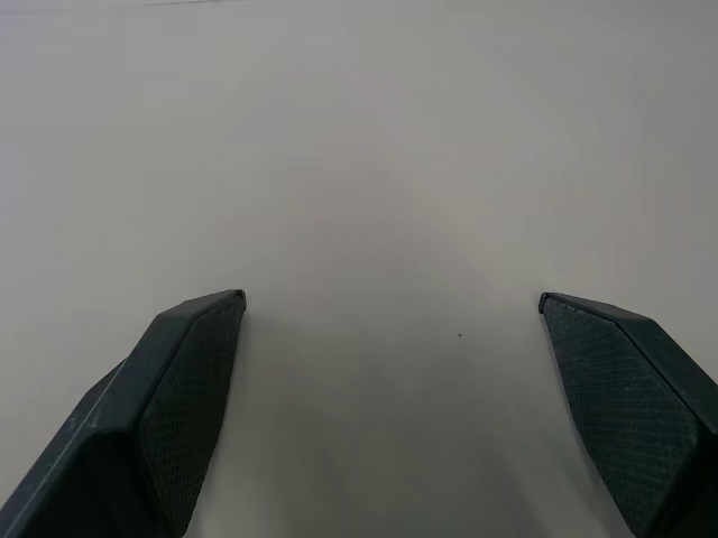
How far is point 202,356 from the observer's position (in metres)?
0.074

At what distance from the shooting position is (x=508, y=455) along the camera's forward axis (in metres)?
0.087

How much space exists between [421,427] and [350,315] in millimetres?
29

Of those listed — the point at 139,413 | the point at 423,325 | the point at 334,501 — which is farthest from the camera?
the point at 423,325

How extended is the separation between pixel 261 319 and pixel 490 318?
53mm

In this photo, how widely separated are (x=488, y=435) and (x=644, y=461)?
2.9cm

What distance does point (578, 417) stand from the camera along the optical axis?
0.082m

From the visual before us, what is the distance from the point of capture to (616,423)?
2.76 inches

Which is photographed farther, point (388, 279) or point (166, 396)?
point (388, 279)

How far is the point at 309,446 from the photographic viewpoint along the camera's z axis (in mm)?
86

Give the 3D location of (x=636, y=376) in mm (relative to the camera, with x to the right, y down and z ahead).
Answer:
(42, 16, 66)

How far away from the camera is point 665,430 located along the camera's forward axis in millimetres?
60

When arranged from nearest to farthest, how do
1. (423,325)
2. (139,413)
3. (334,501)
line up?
(139,413)
(334,501)
(423,325)

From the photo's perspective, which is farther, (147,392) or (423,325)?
(423,325)

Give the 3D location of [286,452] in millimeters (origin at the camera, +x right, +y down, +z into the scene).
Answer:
(-14, 35, 85)

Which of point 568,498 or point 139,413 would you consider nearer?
point 139,413

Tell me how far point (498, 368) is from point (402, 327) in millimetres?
23

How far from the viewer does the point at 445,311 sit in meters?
0.106

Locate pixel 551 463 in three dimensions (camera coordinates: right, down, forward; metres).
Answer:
(0.038, 0.038, 0.086)

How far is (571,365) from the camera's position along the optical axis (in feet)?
0.278

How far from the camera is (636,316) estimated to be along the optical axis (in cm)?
7.5
